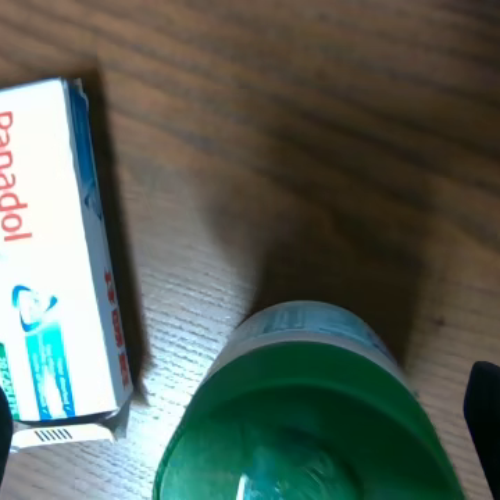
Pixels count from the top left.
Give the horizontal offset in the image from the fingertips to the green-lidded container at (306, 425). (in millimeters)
16 millimeters to the right
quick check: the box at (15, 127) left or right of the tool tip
Left
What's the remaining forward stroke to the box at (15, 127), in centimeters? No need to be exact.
9 centimeters
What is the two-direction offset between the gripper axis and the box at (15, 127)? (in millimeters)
75 millimeters to the left / 44 millimeters up
